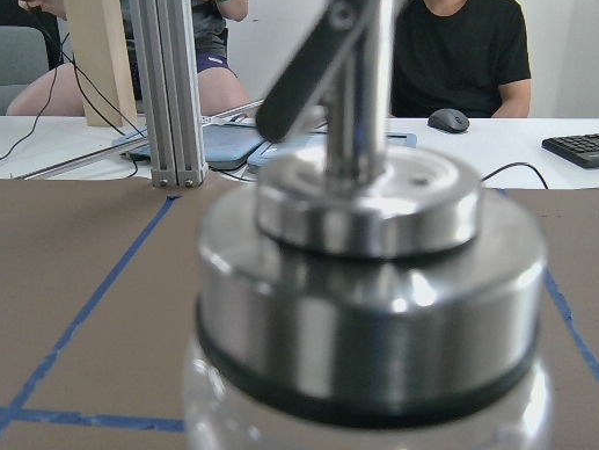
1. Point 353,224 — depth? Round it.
23cm
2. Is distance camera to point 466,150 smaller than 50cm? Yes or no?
No
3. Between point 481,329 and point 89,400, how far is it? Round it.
26cm
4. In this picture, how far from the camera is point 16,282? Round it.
50cm
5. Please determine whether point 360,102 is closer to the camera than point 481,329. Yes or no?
Yes
